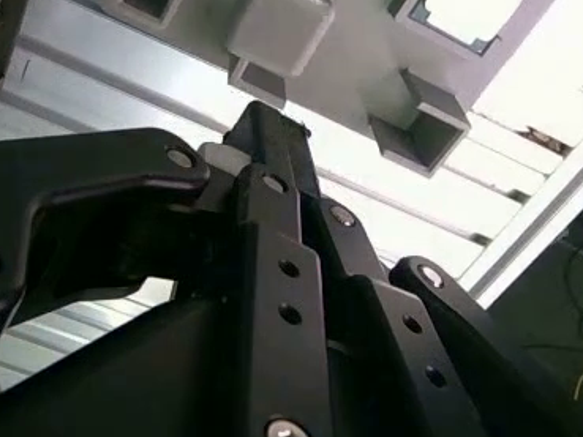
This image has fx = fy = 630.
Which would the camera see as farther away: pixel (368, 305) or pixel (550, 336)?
Pixel (550, 336)
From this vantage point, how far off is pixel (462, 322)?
Roughly 0.111 meters
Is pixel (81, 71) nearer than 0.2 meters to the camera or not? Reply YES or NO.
NO
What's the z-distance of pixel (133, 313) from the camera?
Roughly 0.468 meters
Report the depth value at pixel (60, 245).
Roughly 0.095 meters
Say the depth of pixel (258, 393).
Roughly 0.069 meters
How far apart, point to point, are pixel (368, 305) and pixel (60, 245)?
Roughly 0.049 meters
